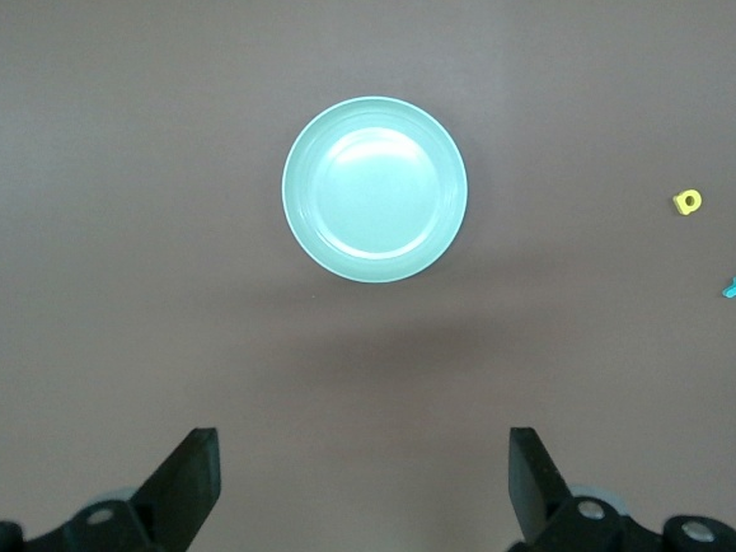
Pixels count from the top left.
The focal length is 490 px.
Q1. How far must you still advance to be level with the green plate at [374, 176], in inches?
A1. 15.3

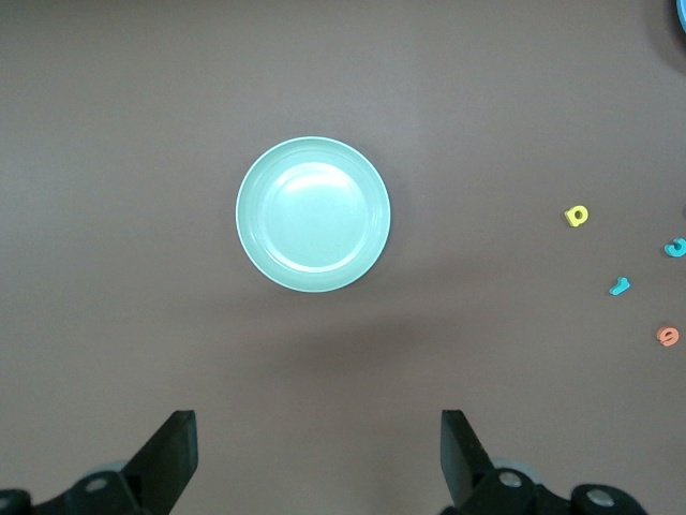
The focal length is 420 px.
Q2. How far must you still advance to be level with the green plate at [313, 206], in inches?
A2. 15.4

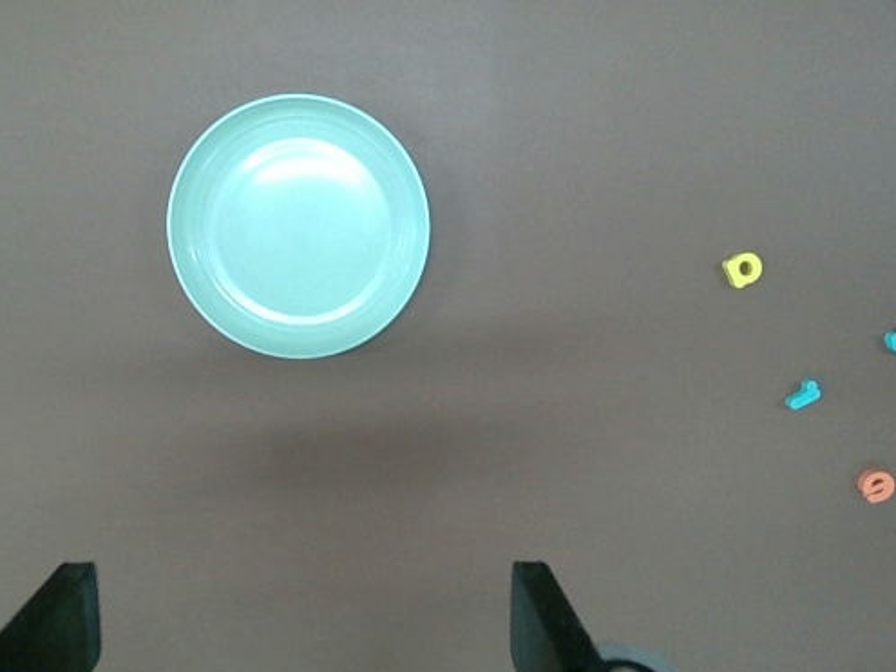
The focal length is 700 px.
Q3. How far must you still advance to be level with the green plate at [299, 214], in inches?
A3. 15.3

